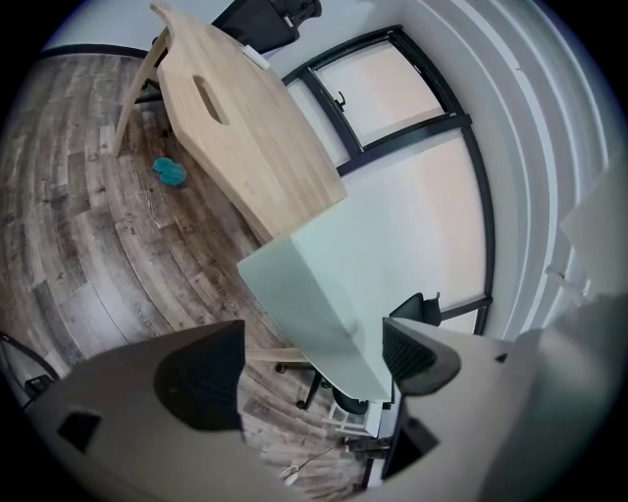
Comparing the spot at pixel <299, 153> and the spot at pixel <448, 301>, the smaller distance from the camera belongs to the spot at pixel <299, 153>.
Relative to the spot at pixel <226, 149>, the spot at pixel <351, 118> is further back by 28.2 inches.
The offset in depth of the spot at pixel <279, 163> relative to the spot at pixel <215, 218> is -24.0 inches.
